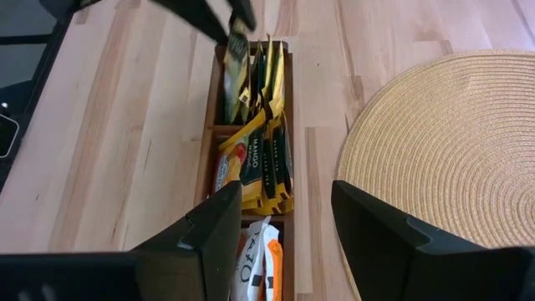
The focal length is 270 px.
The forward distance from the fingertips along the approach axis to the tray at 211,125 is 123 mm.
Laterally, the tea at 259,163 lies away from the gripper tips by 15 mm left.
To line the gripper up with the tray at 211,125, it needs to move 56 mm left.
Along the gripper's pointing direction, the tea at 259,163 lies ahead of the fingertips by 77 mm.
